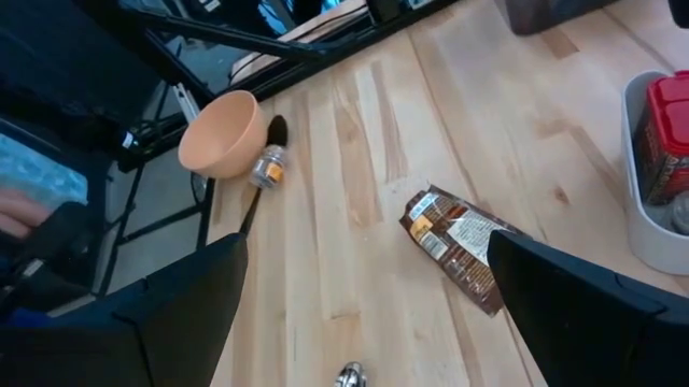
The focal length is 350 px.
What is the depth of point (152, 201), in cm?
231.4
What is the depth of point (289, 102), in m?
0.611
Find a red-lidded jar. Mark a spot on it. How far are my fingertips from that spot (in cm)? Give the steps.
Where the fingertips would meet: at (376, 251), depth: about 10.9 cm
Red-lidded jar: at (661, 135), depth: about 23.0 cm
Ahead = object depth - fingertip depth = 23.0 - 10.9 = 12.1 cm
Right of the fingertips: about 20.1 cm
Down from the fingertips: about -5.5 cm
Straight-line distance = sqrt(ahead^2 + right^2 + down^2) = sqrt(12.1^2 + 20.1^2 + (-5.5)^2) = 24.1 cm
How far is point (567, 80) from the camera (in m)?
0.380
